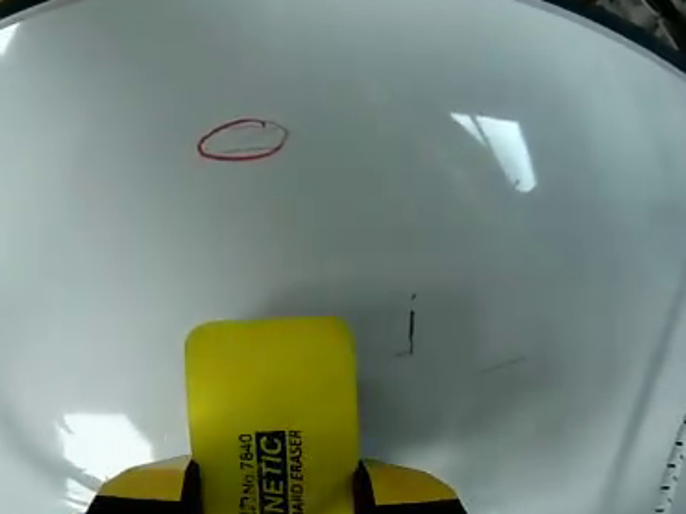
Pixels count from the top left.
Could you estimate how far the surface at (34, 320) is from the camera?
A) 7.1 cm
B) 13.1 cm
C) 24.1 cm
B
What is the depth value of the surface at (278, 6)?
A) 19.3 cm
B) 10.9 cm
A
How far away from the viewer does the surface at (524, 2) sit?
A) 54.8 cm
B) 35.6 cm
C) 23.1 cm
C
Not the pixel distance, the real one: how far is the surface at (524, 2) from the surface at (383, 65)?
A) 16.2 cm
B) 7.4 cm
A
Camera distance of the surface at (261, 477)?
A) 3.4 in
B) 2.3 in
A
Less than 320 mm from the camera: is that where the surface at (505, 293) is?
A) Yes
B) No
A
